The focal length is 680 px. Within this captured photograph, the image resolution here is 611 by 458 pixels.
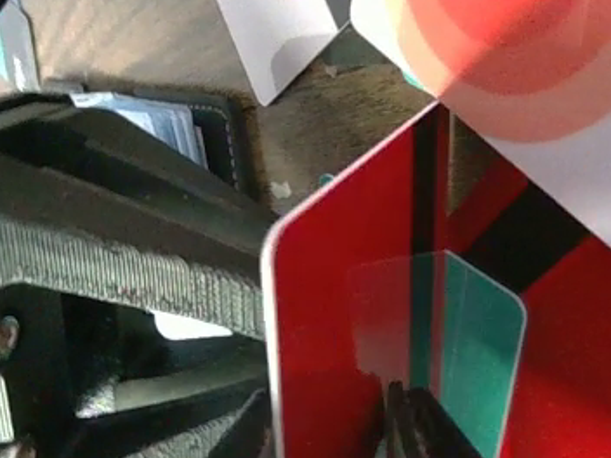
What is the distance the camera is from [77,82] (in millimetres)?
259

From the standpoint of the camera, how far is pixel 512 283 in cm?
10.2

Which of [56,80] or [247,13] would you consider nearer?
[247,13]

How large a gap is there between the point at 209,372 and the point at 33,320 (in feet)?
0.114

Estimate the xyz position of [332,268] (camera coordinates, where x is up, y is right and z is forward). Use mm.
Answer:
(-5, 3, 81)

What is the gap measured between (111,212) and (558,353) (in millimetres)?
69

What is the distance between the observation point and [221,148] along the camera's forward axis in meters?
0.168

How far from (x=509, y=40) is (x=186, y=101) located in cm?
11.5

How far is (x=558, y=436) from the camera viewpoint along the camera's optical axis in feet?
0.341

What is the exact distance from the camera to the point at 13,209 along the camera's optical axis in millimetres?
96

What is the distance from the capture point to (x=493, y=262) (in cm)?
10.4

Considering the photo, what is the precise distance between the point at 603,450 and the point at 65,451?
8.6 centimetres

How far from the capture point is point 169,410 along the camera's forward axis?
0.119 meters

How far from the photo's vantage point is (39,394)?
0.369ft

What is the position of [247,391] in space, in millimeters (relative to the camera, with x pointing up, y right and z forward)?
(-27, -10, 115)

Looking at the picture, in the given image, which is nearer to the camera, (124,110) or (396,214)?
(396,214)

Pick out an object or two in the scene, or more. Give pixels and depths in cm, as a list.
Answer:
- red card (342, 321): 8.6 cm
